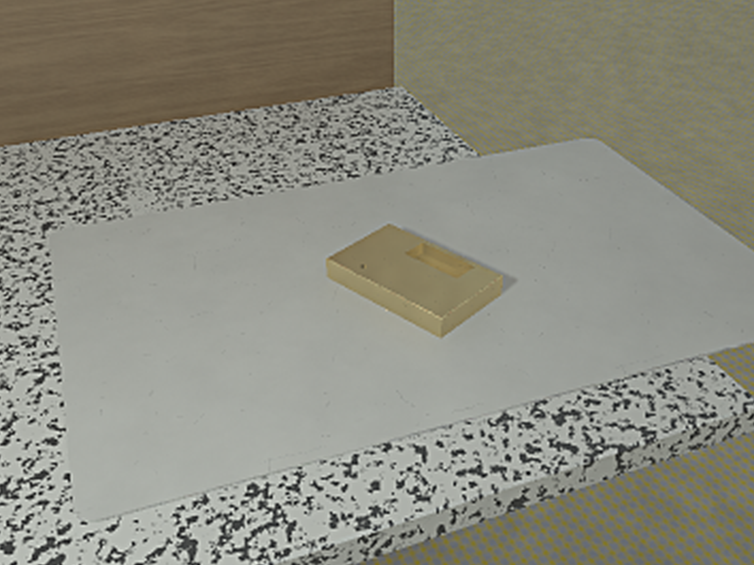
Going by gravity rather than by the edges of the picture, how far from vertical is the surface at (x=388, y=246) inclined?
90 deg

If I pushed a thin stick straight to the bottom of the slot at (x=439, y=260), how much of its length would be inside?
0.5 in

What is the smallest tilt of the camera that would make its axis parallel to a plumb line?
56 deg

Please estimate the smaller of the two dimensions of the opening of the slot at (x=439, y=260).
1.0 in

